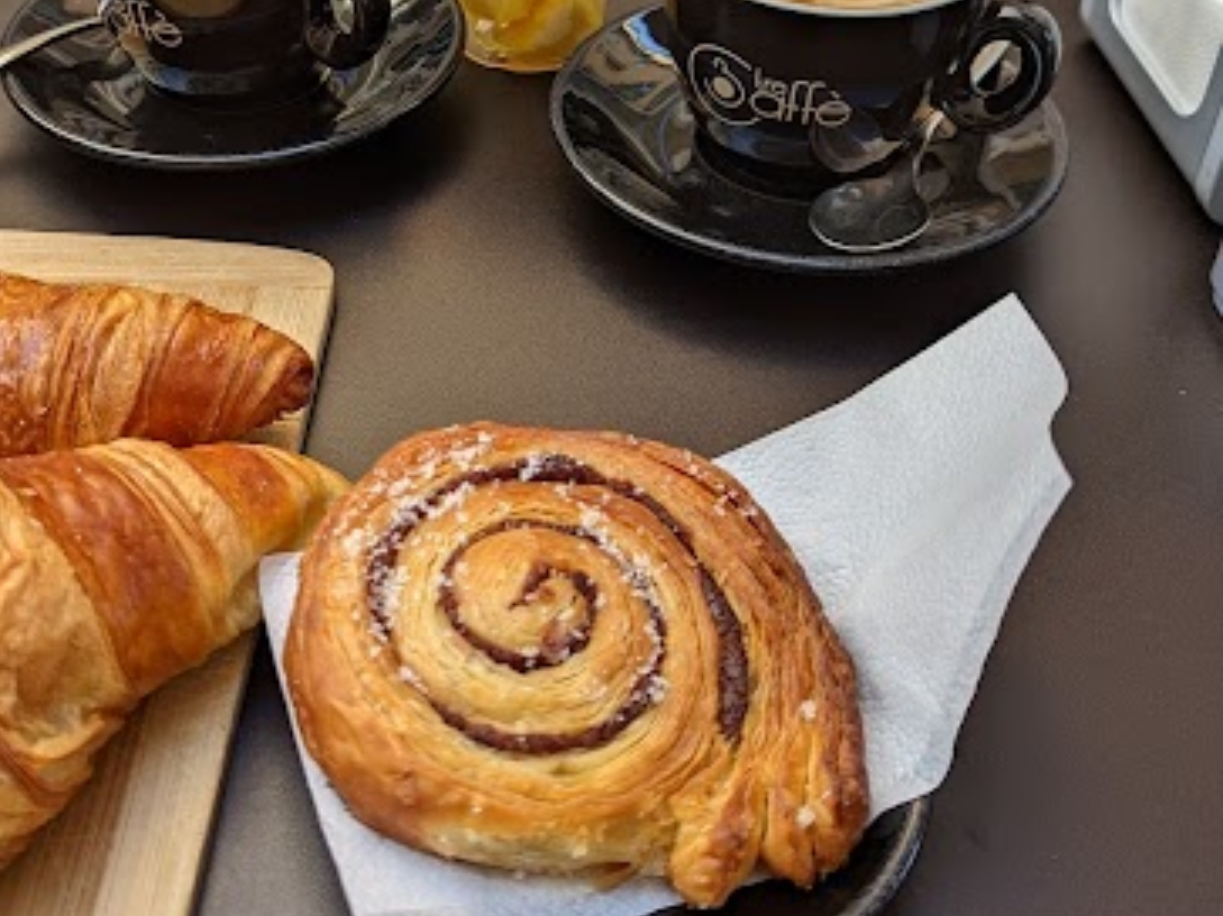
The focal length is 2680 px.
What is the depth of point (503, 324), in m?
0.73
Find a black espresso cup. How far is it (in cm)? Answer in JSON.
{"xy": [840, 25], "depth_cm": 71.5}
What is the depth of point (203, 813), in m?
0.60
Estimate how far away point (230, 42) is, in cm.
78.5
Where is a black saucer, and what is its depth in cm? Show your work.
Pixel: (746, 223)
Edges: (557, 129), (1036, 217)
Apparent span = √((1036 - 557)² + (217 - 129)²) = 487 px
True span ≈ 13.8 cm
Distance from the camera = focal length × true span / apparent span = 2680 × 13.8 / 487 = 75.9 cm
